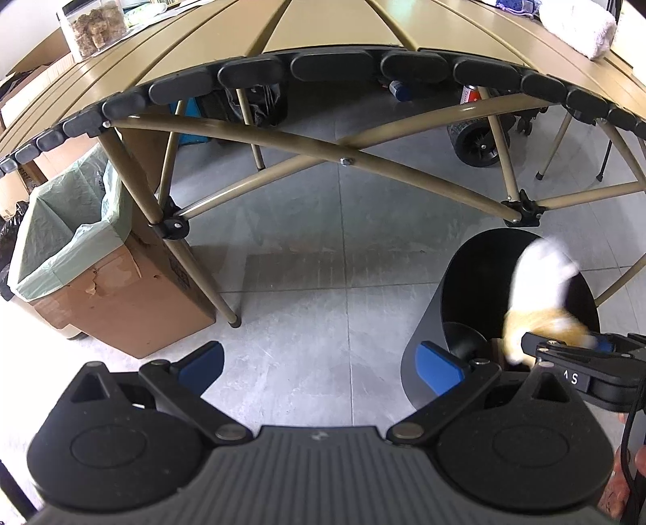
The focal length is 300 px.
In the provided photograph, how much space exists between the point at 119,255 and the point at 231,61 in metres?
0.312

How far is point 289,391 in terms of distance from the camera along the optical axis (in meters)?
0.506

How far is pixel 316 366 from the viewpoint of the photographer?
1.726ft

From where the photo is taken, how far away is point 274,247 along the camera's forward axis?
0.660 meters

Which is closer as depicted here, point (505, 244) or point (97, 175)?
point (505, 244)

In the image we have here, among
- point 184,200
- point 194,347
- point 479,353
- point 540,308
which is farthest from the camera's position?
point 184,200

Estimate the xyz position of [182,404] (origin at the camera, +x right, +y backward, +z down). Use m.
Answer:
(-0.037, -0.068, 0.035)

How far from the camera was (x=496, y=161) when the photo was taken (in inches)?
28.22

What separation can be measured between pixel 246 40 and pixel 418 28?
81 mm

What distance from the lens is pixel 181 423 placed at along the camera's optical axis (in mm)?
59

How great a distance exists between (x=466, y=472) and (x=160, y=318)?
53.2 centimetres

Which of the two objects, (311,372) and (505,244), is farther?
(311,372)

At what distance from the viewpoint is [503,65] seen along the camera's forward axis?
8.3cm

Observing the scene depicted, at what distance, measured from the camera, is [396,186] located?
725 mm

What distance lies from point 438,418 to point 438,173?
0.793 metres

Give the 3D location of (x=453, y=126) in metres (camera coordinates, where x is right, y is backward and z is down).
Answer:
(0.357, -0.694, -0.388)

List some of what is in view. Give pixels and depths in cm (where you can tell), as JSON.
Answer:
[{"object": "plush toy", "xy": [537, 291], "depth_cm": 20.9}, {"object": "black bin", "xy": [428, 323]}]

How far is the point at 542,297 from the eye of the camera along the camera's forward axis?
0.203m
